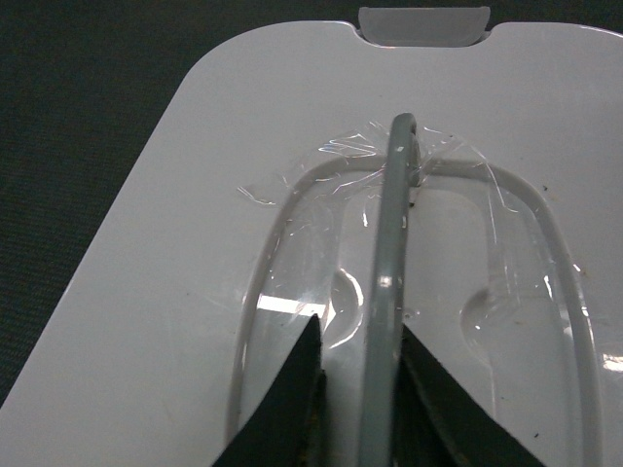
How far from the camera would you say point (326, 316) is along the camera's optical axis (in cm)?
11.3

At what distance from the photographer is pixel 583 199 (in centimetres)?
12.7

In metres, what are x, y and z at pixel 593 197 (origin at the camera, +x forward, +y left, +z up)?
(0.127, -0.089, 0.015)

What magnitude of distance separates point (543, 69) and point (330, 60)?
91 millimetres

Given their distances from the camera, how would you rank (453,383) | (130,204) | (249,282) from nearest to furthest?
1. (453,383)
2. (249,282)
3. (130,204)

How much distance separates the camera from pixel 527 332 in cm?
10.7

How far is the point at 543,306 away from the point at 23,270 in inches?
7.51

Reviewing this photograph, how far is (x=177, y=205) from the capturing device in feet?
0.491

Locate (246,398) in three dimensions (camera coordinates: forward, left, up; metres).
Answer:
(0.106, 0.020, -0.042)

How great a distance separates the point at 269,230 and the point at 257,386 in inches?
2.03

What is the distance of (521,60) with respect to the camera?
167mm

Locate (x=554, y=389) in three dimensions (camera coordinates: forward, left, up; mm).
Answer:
(99, -59, -37)

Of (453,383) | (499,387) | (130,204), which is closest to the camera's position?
(453,383)

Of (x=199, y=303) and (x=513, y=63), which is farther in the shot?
(x=513, y=63)

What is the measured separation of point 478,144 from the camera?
145 millimetres

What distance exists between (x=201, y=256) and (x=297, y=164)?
4.9 centimetres

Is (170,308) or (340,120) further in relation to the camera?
(340,120)

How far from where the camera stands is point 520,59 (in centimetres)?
16.8

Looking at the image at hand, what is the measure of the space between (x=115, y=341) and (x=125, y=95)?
0.157 m

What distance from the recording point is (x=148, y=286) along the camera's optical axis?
0.407 ft

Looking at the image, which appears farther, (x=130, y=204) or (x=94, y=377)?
(x=130, y=204)

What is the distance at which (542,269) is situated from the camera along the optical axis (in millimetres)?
116

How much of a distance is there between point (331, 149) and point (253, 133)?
3.3 centimetres
